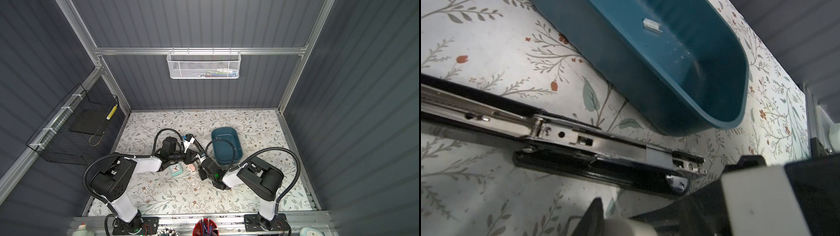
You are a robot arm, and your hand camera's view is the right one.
Relative to the gripper, is the long black stapler seen at column 537, row 129 on the left? Write 1 for yes and 0 for no. -> 1
Looking at the image, how far left or right of the fingertips is the floral table covering seen at column 441, row 39 in mm? No need to be exact. -> left: 135 mm
Distance from the jaw tips to the long black stapler seen at column 537, row 129 along the approach axis in mm? No need to be exact. -> 43 mm
Question for the scene: gripper goes 49 mm ahead in its facing direction — is the floral table covering seen at column 441, row 39 still beyond it? Write 1 for yes and 0 for no. -> 1
